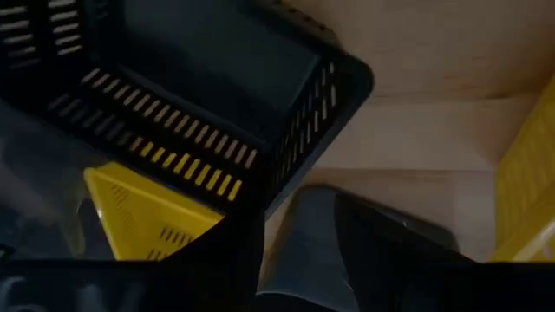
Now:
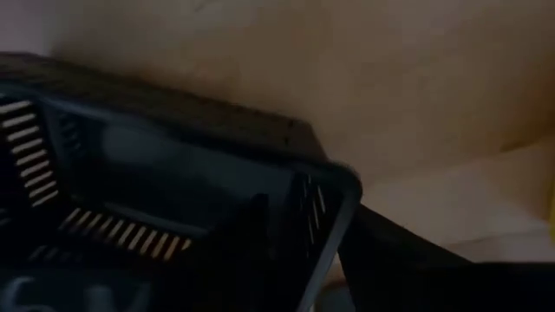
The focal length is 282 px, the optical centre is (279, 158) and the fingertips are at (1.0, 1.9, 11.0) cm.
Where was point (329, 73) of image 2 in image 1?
out of view
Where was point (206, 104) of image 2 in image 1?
out of view
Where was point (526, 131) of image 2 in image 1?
[513, 84]
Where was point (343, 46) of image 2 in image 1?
out of view
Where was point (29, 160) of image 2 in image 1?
[61, 7]
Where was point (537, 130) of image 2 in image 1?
[523, 85]
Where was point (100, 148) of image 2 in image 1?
[123, 19]
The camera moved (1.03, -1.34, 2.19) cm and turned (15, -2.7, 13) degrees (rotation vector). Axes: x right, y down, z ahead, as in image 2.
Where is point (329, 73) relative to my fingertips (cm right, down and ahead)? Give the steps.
Same point in image 1: out of view, so can't triangulate
Estimated depth ~ 10.9 cm
Right of the camera = (x - centre x) * depth / focal length = (329 - 279) * 10.9 / 282 = 1.9 cm
Down from the camera = (y - centre y) * depth / focal length = (73 - 158) * 10.9 / 282 = -3.3 cm
Offset = (right, down, depth) - fingertips = (1.9, -3.3, 10.9) - (1.0, 1.9, 11.0) = (0.9, -5.2, -0.1) cm
Would the fingertips close on that exact spot? no
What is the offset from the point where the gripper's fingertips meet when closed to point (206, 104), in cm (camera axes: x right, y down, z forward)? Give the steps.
Same point in image 1: out of view, so can't triangulate
Estimated depth ~ 10.9 cm
Right of the camera = (x - centre x) * depth / focal length = (206 - 279) * 10.9 / 282 = -2.8 cm
Down from the camera = (y - centre y) * depth / focal length = (104 - 158) * 10.9 / 282 = -2.1 cm
Offset = (right, down, depth) - fingertips = (-2.8, -2.1, 10.9) - (1.0, 1.9, 11.0) = (-3.8, -4.0, -0.1) cm
Would the fingertips close on that exact spot? no
